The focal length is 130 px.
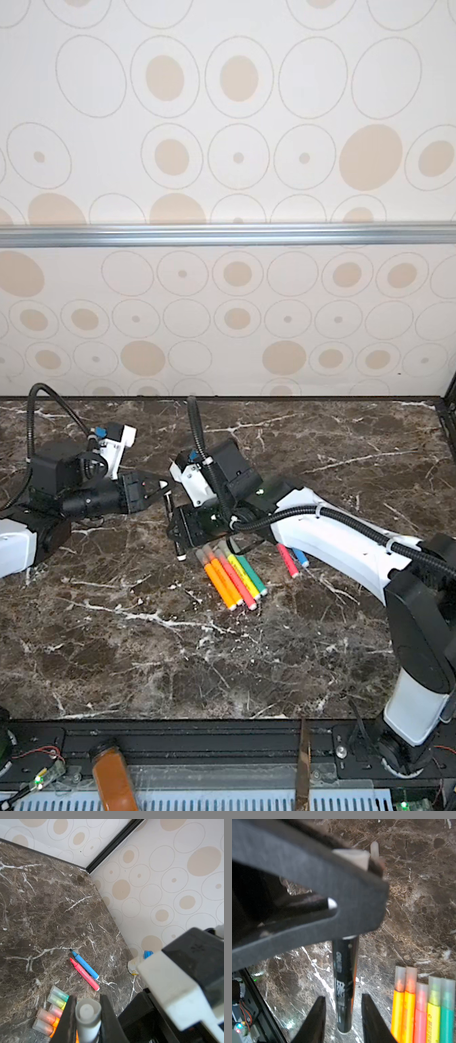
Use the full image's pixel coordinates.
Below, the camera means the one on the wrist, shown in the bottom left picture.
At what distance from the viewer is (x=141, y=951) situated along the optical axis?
0.775m

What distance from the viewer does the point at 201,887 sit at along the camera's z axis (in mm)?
627

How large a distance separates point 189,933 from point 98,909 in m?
0.534

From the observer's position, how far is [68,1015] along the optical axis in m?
0.065

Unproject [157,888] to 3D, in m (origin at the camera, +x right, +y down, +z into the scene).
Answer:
(0.217, -0.195, 0.680)

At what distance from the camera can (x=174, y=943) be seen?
90 mm

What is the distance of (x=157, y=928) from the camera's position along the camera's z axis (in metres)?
0.720

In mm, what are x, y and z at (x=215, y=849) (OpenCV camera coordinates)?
(396, -301, 588)

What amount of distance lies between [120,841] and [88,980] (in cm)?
66.1

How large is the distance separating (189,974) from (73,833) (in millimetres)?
601

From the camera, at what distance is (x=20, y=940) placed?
9.23 inches

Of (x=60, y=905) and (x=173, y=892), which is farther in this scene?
(x=173, y=892)

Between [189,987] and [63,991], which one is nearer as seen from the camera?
[189,987]

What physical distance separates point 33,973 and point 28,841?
42.2 cm

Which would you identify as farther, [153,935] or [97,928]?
[153,935]

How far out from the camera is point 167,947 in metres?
0.091

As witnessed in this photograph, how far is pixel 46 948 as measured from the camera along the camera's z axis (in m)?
0.281
